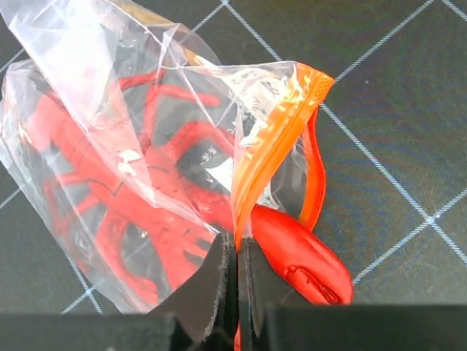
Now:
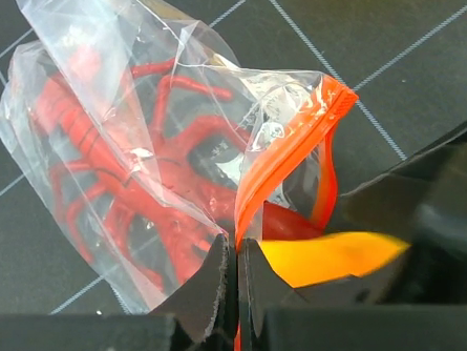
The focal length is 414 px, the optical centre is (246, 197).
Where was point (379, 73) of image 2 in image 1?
[342, 76]
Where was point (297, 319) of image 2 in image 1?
on the gripper
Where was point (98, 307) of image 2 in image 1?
hidden
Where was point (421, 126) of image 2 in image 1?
[386, 125]
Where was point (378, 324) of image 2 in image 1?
on the gripper
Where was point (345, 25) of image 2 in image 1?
[307, 33]
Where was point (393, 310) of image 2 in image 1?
on the gripper
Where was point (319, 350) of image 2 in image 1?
on the gripper
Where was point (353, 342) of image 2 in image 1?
on the gripper
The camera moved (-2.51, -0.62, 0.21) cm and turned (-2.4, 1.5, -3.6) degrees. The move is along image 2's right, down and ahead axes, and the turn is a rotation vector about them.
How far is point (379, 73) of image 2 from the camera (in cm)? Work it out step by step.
In image 1: (342, 76)
Lens distortion: small
Corrected for the turn = (342, 76) rotated by (2.4, -1.5, 3.6) degrees = (340, 64)
Shift in x = 340 - 379 = -39 px
Pixels from centre = 340 - 246 = 94 px
Depth = (focal length * move right - pixels from centre * move ahead) / shift = (414 * (-2.51) - 94 * 0.21) / (-39) = (-1039.14 - 19.74) / (-39) = -1058.88 / (-39) = 27.2 cm
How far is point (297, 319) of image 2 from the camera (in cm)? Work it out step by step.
In image 1: it moves with the camera, so can't triangulate
Depth by eye ≈ 3.5 cm
